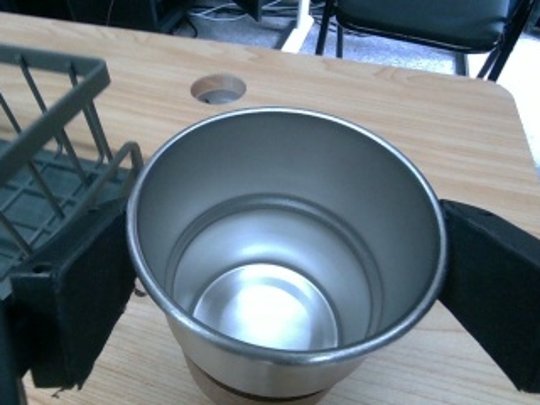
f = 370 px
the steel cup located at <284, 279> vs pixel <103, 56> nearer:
the steel cup located at <284, 279>
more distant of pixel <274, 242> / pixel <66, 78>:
pixel <66, 78>
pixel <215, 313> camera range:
5.4 inches
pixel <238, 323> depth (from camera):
5.3 inches
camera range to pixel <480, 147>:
11.1 inches
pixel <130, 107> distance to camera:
12.0 inches
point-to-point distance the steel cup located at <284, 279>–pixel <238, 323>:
1.0 inches
